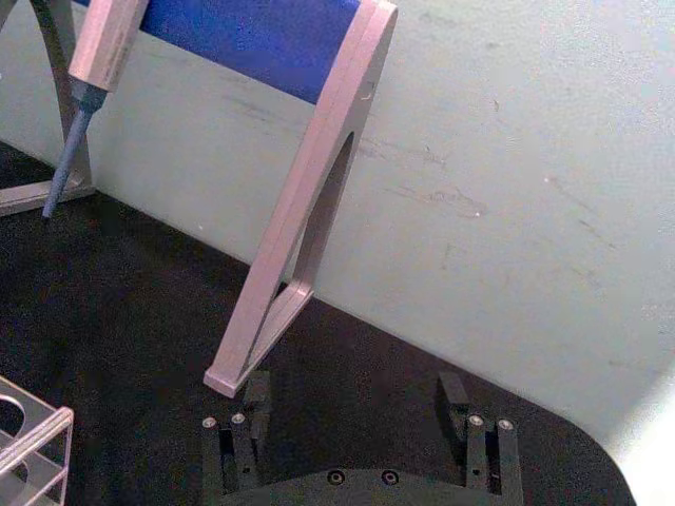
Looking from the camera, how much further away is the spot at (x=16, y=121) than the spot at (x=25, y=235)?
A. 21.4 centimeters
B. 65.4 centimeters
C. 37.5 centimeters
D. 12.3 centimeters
D.
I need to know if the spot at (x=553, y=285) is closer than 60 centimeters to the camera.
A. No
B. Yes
B.
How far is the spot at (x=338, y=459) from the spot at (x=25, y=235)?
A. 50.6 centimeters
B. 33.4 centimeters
B.
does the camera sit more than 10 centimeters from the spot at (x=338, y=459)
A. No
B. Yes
B.
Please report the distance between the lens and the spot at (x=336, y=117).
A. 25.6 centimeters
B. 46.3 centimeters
A.
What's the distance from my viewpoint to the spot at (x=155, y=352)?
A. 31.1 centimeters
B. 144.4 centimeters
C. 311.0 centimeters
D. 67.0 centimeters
A.
